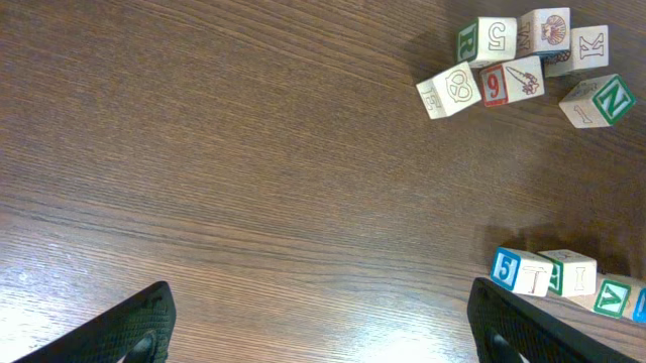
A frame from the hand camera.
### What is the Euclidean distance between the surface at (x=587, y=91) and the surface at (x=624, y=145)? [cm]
7.9

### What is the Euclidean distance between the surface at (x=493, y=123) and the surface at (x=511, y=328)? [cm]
24.3

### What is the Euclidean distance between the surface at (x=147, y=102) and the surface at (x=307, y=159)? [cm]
12.6

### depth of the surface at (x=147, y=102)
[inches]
9.5

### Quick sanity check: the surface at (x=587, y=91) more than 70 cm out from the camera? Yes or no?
no

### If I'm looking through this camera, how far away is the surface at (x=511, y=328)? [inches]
2.9

